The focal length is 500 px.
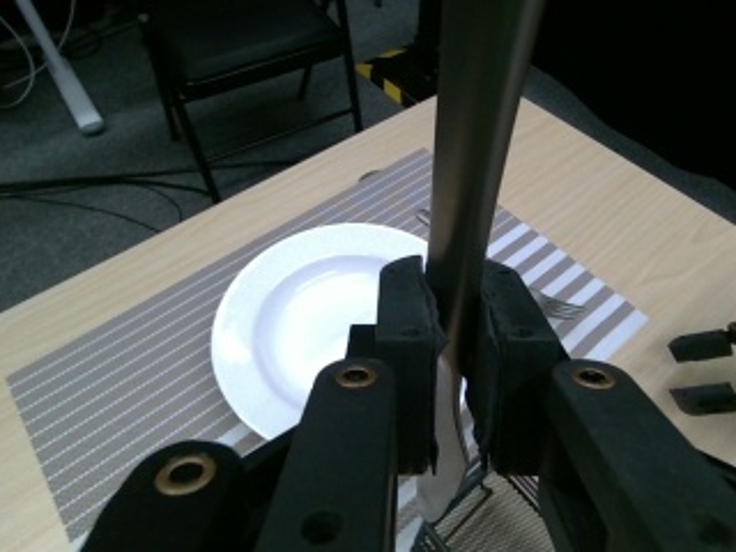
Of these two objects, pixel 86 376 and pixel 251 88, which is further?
pixel 251 88

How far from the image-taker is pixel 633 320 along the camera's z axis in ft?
1.41

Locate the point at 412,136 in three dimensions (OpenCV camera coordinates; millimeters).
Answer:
(54, -165, 589)

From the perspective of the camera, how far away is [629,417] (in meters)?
0.06

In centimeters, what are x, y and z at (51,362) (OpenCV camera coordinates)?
(-25.5, 7.0, 42.1)

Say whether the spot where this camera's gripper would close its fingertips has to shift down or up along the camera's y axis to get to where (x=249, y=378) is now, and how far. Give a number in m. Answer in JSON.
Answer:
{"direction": "down", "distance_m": 0.068}

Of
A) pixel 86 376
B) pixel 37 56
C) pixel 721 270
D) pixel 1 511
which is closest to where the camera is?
pixel 1 511

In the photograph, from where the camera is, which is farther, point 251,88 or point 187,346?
point 251,88

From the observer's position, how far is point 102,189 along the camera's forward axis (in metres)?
1.46

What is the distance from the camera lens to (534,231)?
1.621 ft

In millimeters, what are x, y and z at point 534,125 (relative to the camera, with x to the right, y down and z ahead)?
(206, -185, 599)

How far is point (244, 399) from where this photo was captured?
0.36 m

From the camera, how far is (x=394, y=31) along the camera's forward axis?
2028 millimetres

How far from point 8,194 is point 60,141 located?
9.30 inches

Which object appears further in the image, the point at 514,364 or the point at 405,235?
the point at 405,235

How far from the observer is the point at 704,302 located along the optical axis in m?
0.44

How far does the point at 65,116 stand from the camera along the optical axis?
65.65 inches

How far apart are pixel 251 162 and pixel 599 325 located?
126.4cm

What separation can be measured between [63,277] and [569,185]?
1.23 m

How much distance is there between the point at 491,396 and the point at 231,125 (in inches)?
65.38

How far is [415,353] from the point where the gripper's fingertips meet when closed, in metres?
0.04

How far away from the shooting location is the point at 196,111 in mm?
1649

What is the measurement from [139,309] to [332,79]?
148.4 centimetres

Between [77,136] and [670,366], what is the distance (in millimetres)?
1737

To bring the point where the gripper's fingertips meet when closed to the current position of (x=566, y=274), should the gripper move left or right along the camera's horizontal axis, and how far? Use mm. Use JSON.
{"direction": "right", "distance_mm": 171}

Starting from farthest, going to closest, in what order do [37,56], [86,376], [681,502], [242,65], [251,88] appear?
[37,56] > [251,88] > [242,65] > [86,376] > [681,502]

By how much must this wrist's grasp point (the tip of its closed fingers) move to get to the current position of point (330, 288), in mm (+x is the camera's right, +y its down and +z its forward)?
(-51, 4, 334)
